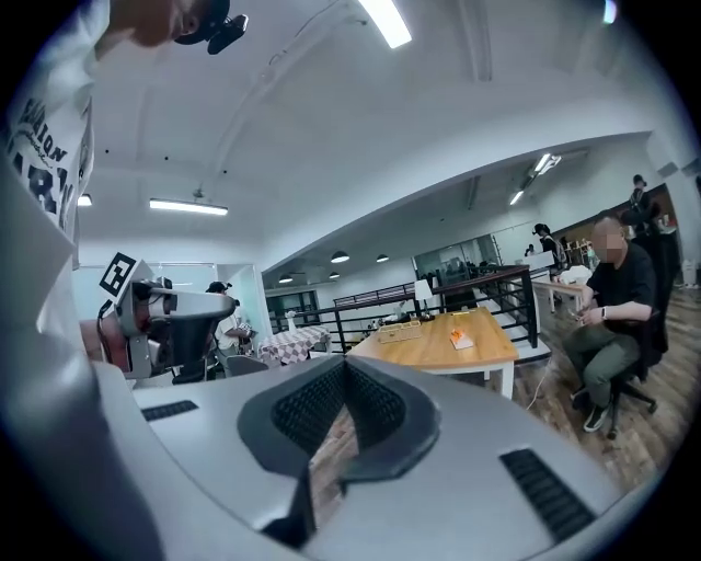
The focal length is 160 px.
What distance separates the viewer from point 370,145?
2149 mm

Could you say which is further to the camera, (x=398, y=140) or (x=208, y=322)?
(x=398, y=140)

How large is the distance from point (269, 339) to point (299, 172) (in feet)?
10.218

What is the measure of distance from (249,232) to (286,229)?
1238mm

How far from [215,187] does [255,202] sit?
1.027 meters

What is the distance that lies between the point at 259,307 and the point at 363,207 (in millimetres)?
3200

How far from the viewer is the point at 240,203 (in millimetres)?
3295

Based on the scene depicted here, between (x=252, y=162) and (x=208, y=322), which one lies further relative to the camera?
(x=252, y=162)

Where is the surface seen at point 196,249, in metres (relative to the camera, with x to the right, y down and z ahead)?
(-3.135, -0.550, 2.714)

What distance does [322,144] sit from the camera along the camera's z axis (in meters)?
2.487

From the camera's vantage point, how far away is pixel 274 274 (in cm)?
623.1

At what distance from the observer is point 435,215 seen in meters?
5.696

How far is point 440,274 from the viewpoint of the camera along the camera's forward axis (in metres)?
6.255

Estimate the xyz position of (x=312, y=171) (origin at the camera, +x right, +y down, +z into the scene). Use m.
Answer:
(-0.670, -2.011, 2.851)

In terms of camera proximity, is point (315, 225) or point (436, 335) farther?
point (315, 225)

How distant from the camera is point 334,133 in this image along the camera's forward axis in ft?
7.563

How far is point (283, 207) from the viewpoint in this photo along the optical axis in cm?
338.6

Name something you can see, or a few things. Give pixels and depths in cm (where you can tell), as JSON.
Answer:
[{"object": "packet", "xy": [461, 340], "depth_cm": 73.2}, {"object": "container", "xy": [400, 328]}]
